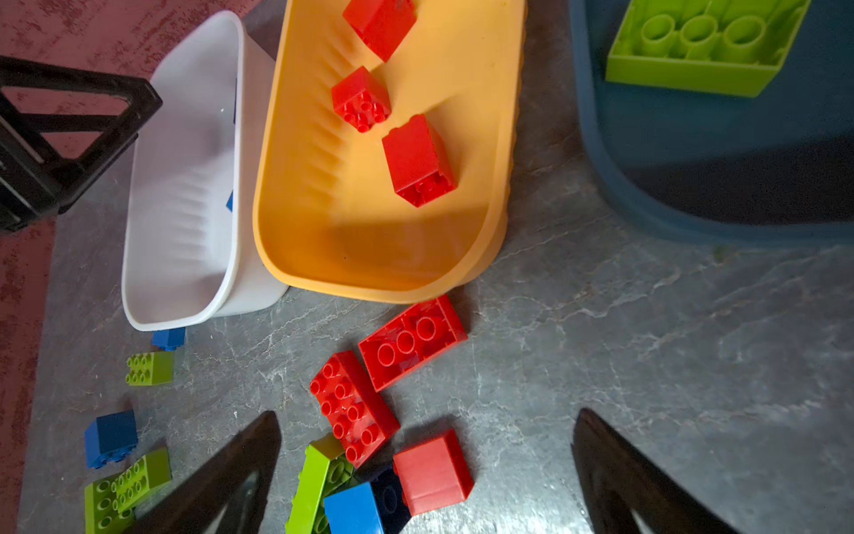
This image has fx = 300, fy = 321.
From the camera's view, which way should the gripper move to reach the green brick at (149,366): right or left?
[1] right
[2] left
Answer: [2]
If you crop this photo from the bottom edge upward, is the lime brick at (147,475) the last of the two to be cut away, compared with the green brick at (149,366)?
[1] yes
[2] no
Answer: [2]
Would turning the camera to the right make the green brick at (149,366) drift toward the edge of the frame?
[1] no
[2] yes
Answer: [2]
